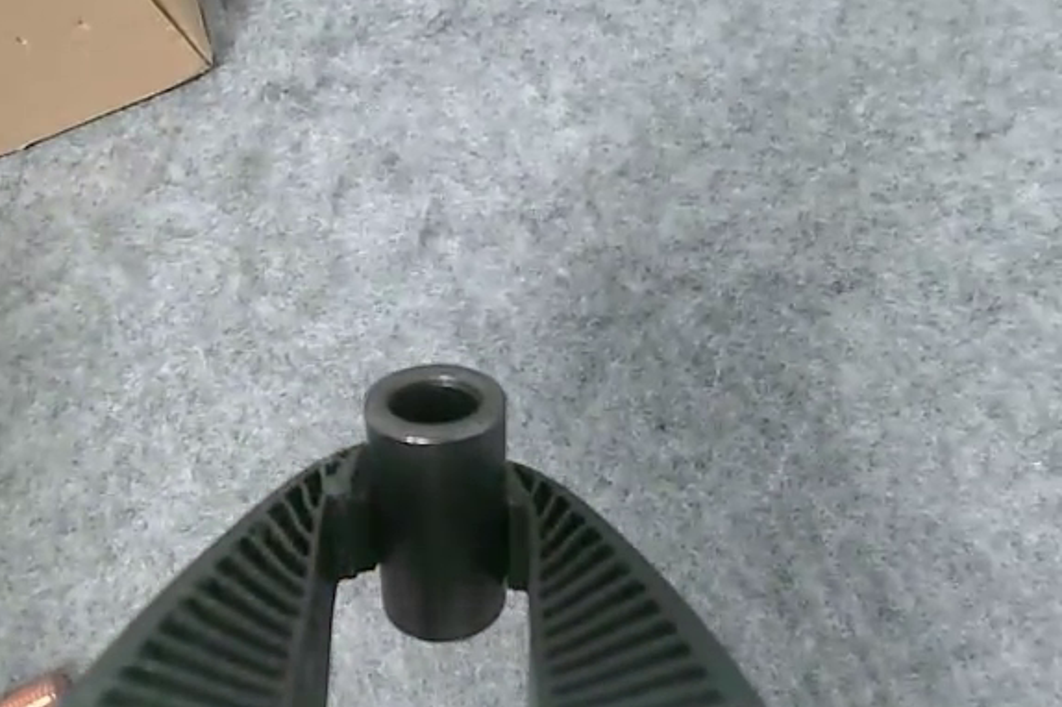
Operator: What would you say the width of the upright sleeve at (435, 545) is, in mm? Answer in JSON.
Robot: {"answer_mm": 20}
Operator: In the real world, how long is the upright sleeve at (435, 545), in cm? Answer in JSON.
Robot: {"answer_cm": 4.2}
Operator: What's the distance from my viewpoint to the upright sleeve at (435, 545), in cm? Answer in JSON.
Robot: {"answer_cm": 12.0}
